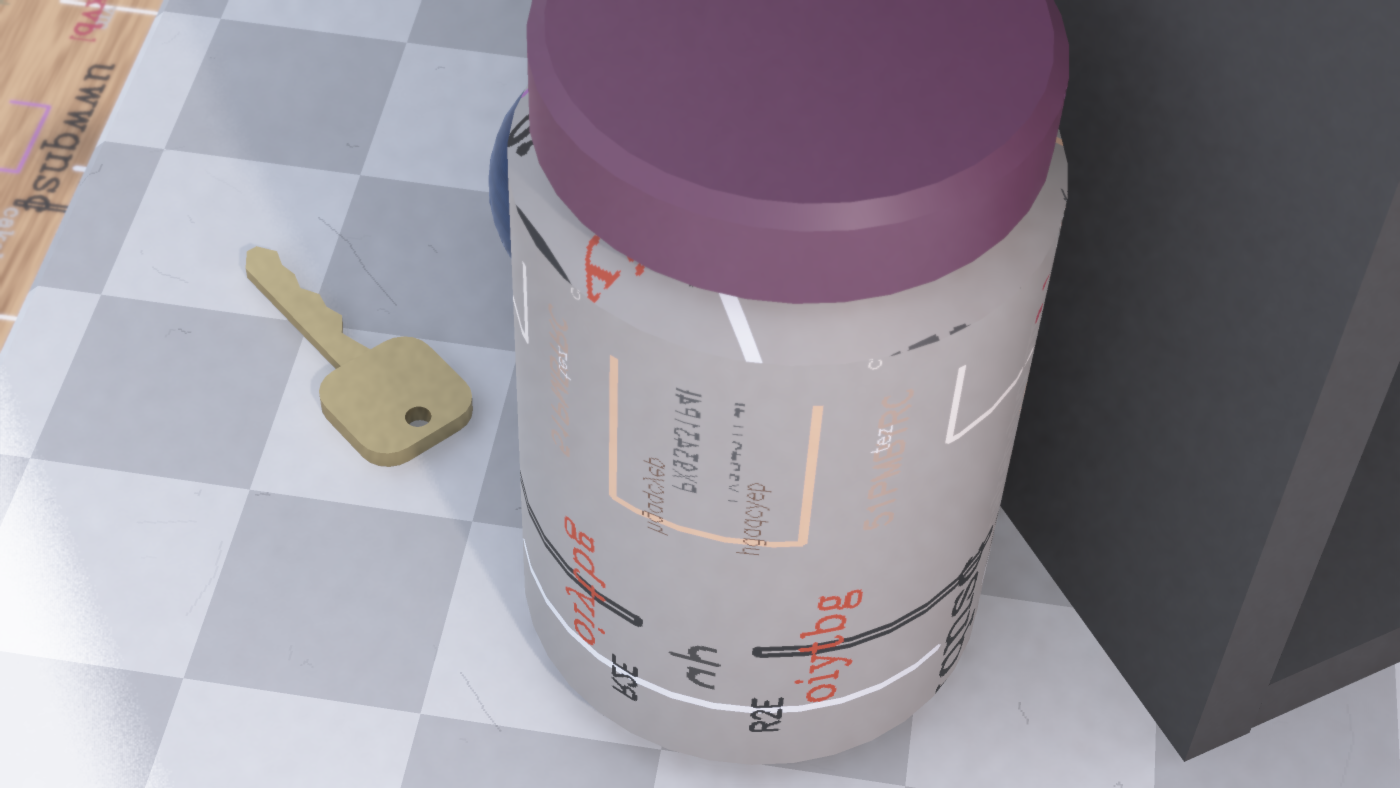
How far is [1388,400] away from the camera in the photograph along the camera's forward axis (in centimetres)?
35.2

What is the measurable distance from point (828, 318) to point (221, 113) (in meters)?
0.18

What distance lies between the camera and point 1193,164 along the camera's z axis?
270 millimetres

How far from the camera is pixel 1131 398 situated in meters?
0.30

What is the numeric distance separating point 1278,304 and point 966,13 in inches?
1.91

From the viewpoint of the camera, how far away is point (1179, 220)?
277 mm

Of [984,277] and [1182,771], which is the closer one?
[984,277]

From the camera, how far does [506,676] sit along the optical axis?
12.90 inches

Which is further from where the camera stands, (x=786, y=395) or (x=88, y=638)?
(x=88, y=638)

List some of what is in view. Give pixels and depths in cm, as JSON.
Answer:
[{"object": "key", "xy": [368, 377], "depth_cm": 35.8}]

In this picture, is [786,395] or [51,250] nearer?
[786,395]

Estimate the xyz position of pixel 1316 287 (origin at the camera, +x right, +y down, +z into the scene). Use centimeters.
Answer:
(6.8, -1.2, 25.6)

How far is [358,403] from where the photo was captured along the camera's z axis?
13.95 inches

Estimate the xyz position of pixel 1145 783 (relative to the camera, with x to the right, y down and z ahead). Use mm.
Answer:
(61, 54, 320)

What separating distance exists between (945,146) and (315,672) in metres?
0.13

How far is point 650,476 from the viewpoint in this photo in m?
0.27

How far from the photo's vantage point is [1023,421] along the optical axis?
33.3 centimetres
